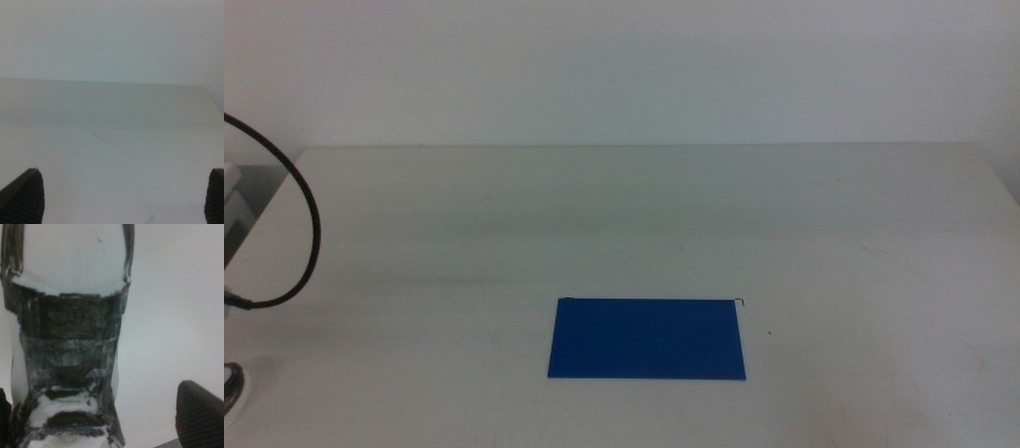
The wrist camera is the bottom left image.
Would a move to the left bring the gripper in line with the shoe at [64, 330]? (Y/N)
Y
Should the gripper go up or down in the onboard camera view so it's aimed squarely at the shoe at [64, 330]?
up
